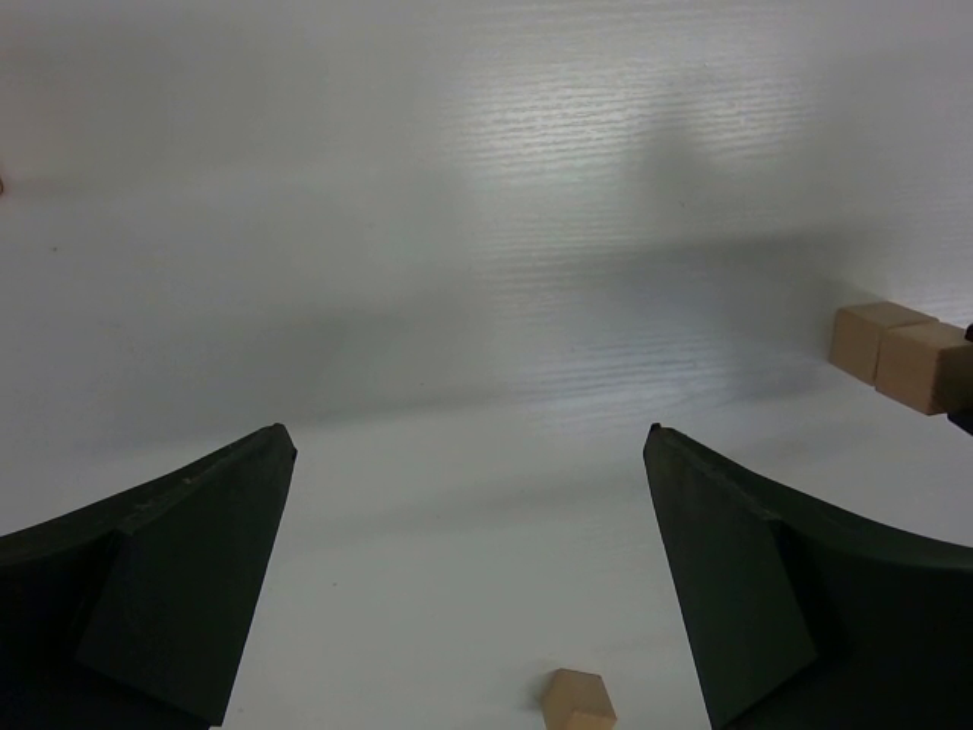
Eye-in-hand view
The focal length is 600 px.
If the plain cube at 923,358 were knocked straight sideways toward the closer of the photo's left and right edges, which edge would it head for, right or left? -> Right.
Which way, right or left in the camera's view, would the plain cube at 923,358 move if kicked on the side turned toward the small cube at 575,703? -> Right.
